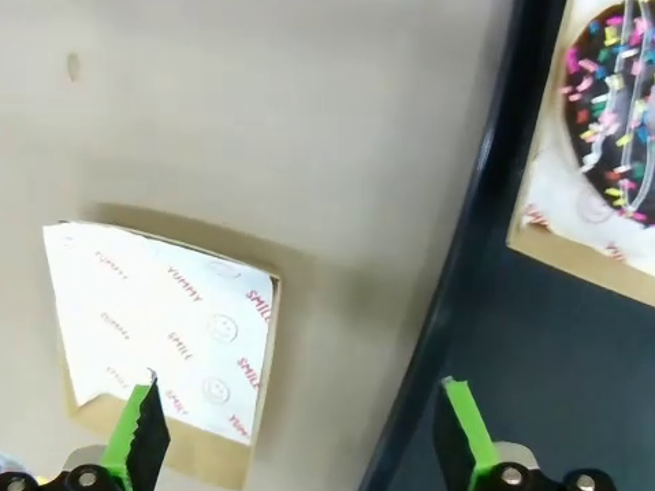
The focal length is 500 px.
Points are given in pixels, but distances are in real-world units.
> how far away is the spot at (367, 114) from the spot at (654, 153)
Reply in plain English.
roughly 13 cm
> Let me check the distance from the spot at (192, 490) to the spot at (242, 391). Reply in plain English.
Roughly 11 cm in a straight line.
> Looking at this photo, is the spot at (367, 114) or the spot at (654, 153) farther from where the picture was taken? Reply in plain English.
That would be the spot at (367, 114).
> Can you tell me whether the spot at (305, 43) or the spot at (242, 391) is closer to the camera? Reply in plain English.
It looks like the spot at (305, 43) is nearer.
